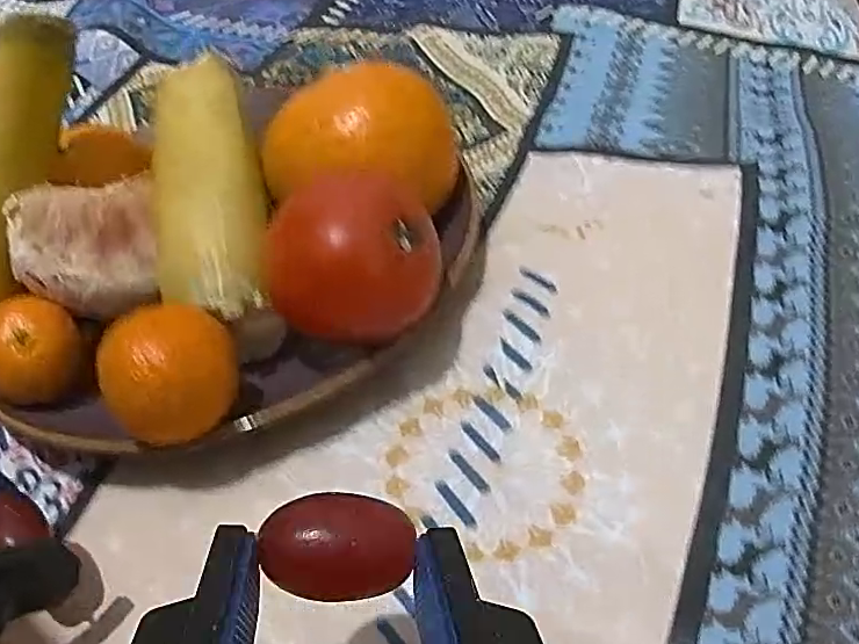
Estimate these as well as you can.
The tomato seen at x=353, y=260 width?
5 cm.
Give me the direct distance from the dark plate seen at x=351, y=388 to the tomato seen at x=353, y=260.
5 cm.
